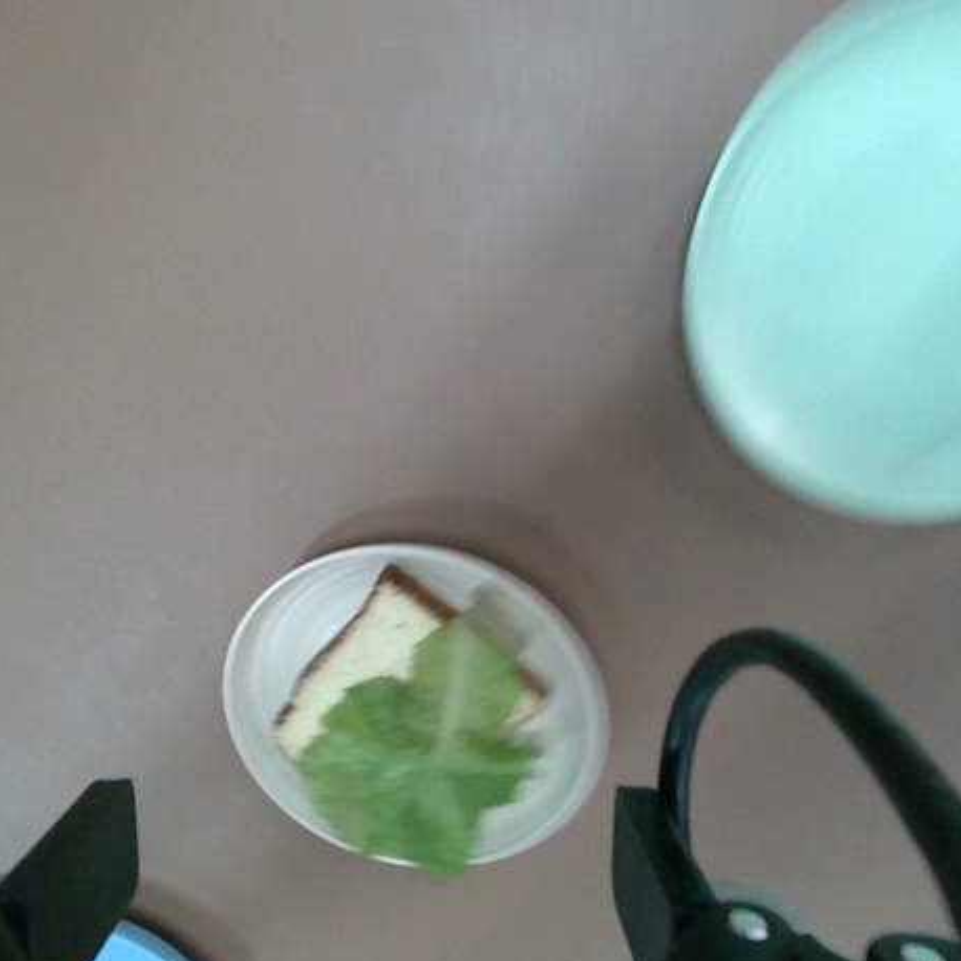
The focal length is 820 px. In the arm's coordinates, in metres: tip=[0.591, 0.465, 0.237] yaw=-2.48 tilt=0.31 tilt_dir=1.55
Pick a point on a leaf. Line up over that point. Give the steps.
Leaf: pixel (414, 756)
Spot straight below the gripper: (505, 460)
Gap right in the image ≈ -0.044 m
Gap up in the image ≈ -0.161 m
Image right, in the arm's axes = (cos(yaw), sin(yaw)) = (cos(-2.48), sin(-2.48)) = (-0.789, -0.614)
Image up, in the arm's axes = (-sin(yaw), cos(yaw)) = (0.614, -0.789)
Move = gap right · image right + gap up · image up = -0.044 · (-0.789, -0.614) + (-0.161) · (0.614, -0.789) = (-0.064, 0.154) m
Target = tip + move = (0.591, 0.465) + (-0.064, 0.154) = (0.527, 0.619) m
Length of the move = √((-0.064)² + 0.154²) = 0.167 m
Lined up already (within 0.02 m)? 0.167 ≥ 0.02, so no
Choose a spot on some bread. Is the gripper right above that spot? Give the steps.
Bread: pixel (399, 613)
Spot straight below the gripper: (505, 460)
Gap right in the image ≈ -0.050 m
Gap up in the image ≈ -0.077 m
Image right, in the arm's axes = (cos(yaw), sin(yaw)) = (cos(-2.48), sin(-2.48)) = (-0.789, -0.614)
Image up, in the arm's axes = (-sin(yaw), cos(yaw)) = (0.614, -0.789)
Move = gap right · image right + gap up · image up = -0.050 · (-0.789, -0.614) + (-0.077) · (0.614, -0.789) = (-0.008, 0.091) m
Target = tip + move = (0.591, 0.465) + (-0.008, 0.091) = (0.583, 0.556) m
Length of the move = √((-0.008)² + 0.091²) = 0.091 m
Lined up (within 0.02 m)? 0.091 ≥ 0.02, so no
